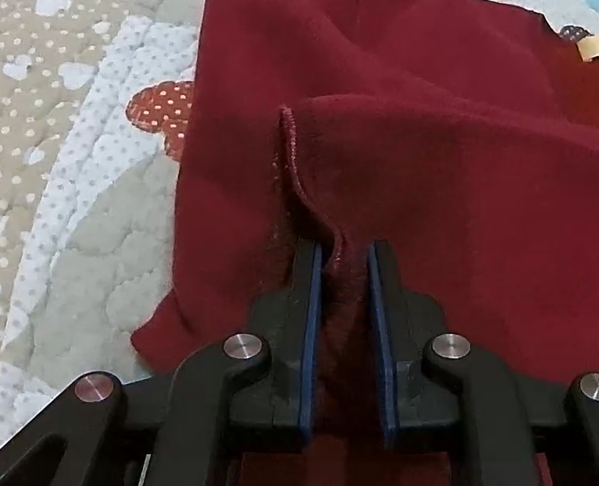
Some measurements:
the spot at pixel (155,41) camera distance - 18 cm
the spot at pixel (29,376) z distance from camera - 12 cm
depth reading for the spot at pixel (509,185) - 15 cm
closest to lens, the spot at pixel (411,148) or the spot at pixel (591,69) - the spot at pixel (411,148)
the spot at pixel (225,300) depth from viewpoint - 12 cm
